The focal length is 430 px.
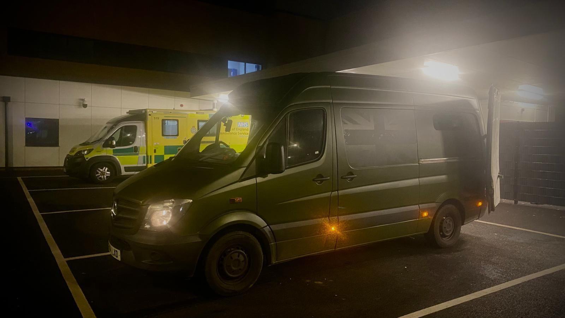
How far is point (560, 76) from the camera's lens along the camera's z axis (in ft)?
45.3

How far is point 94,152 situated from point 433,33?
407 inches

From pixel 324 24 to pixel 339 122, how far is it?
930 inches

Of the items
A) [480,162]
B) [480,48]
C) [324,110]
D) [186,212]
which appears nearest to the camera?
[186,212]

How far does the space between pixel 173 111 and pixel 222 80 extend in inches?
120

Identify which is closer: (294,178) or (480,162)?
(294,178)

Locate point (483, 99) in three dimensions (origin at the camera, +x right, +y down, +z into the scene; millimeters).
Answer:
(9998, -2935, 21141)

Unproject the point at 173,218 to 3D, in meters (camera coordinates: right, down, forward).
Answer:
(-1.10, 0.60, 4.29)

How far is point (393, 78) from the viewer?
6.01 metres

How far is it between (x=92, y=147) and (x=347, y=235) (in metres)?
10.5

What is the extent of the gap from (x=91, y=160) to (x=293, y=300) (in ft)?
35.3

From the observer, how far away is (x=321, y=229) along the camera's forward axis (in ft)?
16.7

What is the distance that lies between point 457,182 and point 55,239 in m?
6.41

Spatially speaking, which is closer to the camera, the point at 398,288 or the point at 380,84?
the point at 398,288

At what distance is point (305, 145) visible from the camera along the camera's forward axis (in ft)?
16.6

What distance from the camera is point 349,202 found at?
5316mm

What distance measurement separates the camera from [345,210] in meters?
5.30

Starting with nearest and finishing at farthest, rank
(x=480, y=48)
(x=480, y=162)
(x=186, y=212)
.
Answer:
1. (x=186, y=212)
2. (x=480, y=162)
3. (x=480, y=48)

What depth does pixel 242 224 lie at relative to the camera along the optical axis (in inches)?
181

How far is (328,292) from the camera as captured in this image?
4.77 metres

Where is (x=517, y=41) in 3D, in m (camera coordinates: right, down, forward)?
(4.81, -2.41, 8.73)

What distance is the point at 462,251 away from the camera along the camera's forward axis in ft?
21.3

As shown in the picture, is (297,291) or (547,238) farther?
(547,238)
